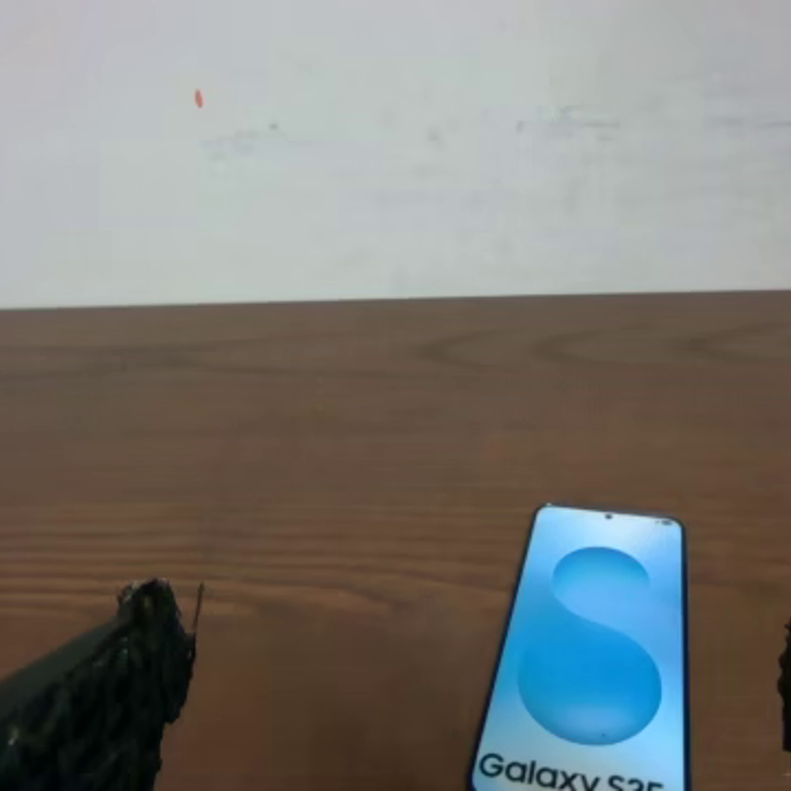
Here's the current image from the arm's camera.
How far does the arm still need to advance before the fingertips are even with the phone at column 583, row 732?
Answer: 106 mm.
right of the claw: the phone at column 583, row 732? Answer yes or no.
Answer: Yes.
